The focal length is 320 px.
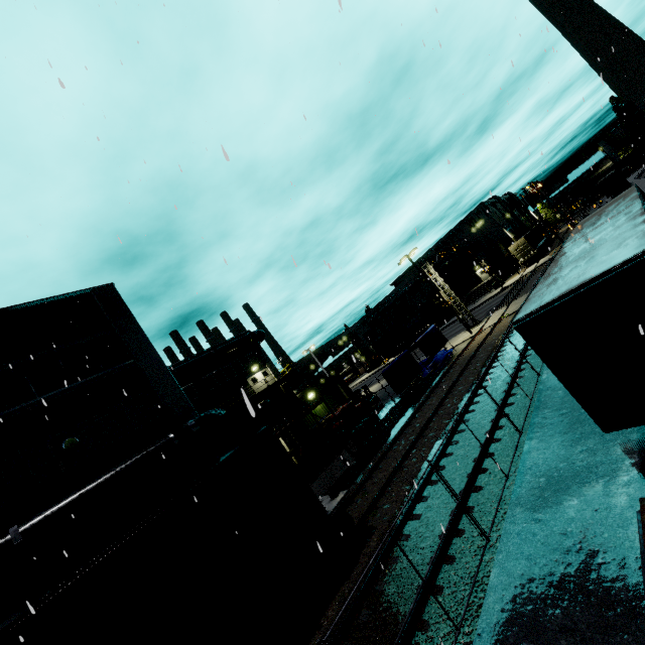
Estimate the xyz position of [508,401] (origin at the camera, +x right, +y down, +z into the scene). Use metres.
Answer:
(7.34, 3.12, 12.73)

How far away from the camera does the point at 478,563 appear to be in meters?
6.94

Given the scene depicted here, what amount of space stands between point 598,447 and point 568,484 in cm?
143

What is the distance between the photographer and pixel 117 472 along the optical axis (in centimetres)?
1108

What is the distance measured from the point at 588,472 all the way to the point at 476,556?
337 cm

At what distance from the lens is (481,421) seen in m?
12.8

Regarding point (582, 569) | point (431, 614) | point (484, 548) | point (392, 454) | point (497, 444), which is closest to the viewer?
point (582, 569)

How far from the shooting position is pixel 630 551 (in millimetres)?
5574

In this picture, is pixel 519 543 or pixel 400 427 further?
pixel 400 427

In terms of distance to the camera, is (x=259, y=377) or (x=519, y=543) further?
(x=259, y=377)

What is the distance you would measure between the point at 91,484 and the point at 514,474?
1309 centimetres

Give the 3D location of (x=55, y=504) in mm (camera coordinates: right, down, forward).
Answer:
(-8304, 5667, 10047)

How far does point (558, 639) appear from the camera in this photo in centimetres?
504

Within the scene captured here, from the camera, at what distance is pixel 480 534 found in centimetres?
734

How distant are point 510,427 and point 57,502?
48.7 feet

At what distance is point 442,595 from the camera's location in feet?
22.1

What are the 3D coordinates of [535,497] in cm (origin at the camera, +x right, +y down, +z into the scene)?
(517, 424, 782)

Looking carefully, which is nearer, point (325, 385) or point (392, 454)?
point (392, 454)

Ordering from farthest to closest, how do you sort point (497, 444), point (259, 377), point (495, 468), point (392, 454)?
point (259, 377) → point (392, 454) → point (497, 444) → point (495, 468)

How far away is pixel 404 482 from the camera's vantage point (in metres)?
12.7

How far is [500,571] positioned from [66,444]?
1397cm

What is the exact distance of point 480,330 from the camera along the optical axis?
29.6 metres

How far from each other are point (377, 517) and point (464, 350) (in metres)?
18.2
